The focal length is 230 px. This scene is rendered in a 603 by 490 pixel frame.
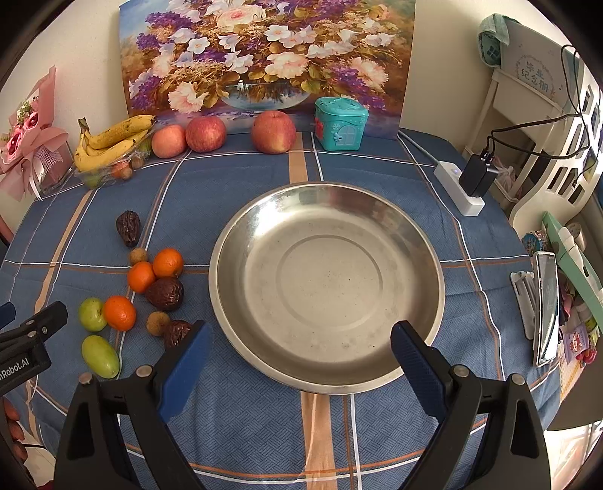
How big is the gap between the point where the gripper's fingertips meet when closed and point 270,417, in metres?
0.11

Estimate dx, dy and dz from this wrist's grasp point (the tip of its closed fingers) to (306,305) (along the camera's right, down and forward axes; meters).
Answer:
(0.005, 0.009, 0.094)

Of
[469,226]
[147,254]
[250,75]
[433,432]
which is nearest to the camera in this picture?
[433,432]

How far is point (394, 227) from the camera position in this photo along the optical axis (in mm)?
259

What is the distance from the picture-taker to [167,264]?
0.690 feet

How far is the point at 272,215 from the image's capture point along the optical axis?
0.27m

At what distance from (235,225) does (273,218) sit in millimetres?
50

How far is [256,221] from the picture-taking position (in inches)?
9.98

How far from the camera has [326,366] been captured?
7.33 inches

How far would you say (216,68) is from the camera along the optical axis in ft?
0.98

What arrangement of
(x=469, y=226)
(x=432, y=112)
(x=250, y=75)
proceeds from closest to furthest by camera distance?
(x=469, y=226)
(x=250, y=75)
(x=432, y=112)

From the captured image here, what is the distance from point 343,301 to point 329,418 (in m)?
0.12

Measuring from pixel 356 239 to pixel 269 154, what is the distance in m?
0.21

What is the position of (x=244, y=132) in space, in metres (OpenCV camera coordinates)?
(-0.112, -0.254, 0.406)

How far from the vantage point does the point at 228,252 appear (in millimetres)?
224

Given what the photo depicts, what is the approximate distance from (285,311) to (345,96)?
15.81 inches

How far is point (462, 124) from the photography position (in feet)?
1.40

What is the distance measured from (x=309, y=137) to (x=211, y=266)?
0.33 metres

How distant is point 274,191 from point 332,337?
0.17 metres

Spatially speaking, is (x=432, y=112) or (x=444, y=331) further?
(x=432, y=112)

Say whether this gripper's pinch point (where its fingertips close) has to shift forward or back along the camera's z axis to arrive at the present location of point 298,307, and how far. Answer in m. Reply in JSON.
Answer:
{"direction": "forward", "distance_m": 0.093}

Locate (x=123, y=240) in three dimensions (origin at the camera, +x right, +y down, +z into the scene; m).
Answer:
(-0.235, -0.024, 0.241)

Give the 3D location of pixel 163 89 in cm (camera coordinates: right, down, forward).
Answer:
(-27.2, -33.7, 30.5)

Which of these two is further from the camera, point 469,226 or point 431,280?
point 469,226

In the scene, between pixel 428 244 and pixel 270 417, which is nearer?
pixel 270 417

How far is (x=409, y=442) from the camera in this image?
0.14 m

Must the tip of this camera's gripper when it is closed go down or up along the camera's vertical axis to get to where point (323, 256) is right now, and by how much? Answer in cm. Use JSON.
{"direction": "up", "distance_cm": 3.9}
